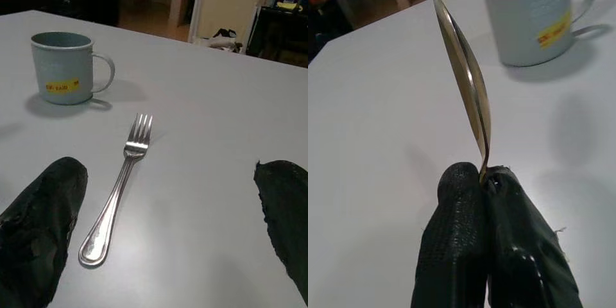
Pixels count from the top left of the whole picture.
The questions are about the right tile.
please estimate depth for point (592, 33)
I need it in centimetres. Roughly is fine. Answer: Looks like 26 cm.
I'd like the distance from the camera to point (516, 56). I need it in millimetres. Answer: That's 257 mm.
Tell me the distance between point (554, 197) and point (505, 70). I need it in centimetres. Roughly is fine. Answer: Around 16 cm, point to point.
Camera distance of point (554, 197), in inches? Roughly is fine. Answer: The camera is 6 in from point (554, 197).
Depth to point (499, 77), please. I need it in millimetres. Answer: 267 mm from the camera.
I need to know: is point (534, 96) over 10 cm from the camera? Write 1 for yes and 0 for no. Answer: 1
